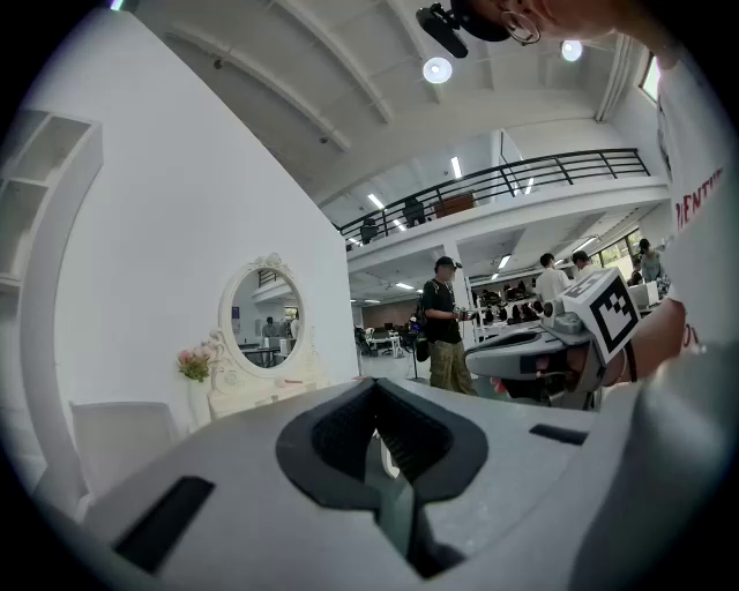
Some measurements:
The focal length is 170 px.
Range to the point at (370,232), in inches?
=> 157.3 inches
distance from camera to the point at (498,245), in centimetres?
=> 352.3 centimetres
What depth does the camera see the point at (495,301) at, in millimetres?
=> 2527 millimetres
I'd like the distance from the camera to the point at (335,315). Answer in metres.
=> 1.429 metres
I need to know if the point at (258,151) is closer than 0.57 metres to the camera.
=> no
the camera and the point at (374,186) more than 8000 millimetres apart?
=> no
